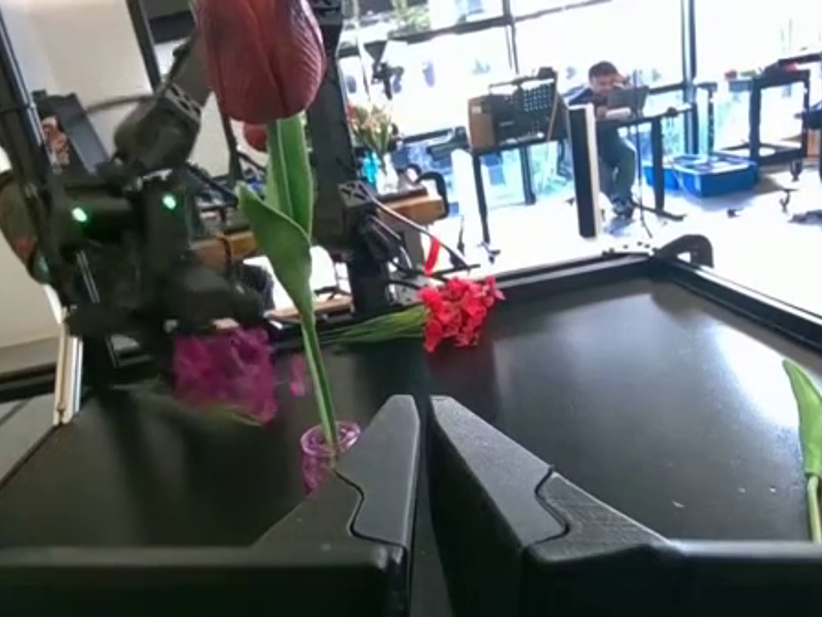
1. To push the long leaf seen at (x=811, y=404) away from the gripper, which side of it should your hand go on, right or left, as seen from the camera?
left
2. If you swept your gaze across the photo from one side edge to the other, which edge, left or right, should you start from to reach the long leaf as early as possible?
right
